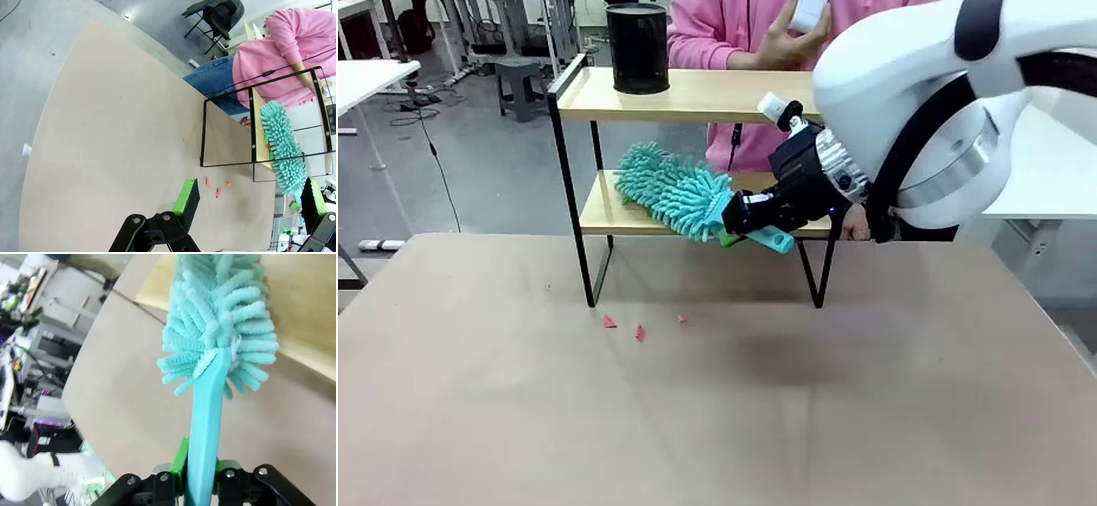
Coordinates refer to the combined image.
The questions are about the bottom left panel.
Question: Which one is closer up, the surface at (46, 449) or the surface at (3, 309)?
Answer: the surface at (3, 309)

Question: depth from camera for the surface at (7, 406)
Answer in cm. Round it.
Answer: I'd say 155 cm.

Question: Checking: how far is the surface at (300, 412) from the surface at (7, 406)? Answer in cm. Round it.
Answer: Approximately 209 cm.

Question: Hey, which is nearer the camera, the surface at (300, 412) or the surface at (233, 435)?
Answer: Should be the surface at (300, 412).

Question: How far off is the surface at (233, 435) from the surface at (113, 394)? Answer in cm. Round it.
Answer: approx 32 cm

